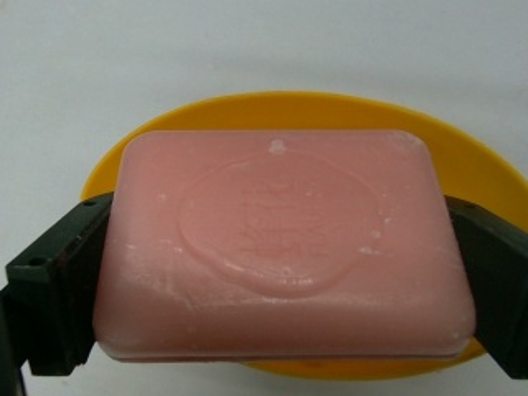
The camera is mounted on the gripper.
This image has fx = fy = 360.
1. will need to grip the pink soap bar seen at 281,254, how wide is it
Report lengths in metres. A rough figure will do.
Roughly 0.05 metres
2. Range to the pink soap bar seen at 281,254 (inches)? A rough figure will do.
Roughly 3 inches
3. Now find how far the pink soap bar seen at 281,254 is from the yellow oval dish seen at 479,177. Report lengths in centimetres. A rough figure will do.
Roughly 7 centimetres
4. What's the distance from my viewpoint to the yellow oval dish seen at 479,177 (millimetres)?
Roughly 97 millimetres
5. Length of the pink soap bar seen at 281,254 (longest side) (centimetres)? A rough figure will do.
Roughly 7 centimetres
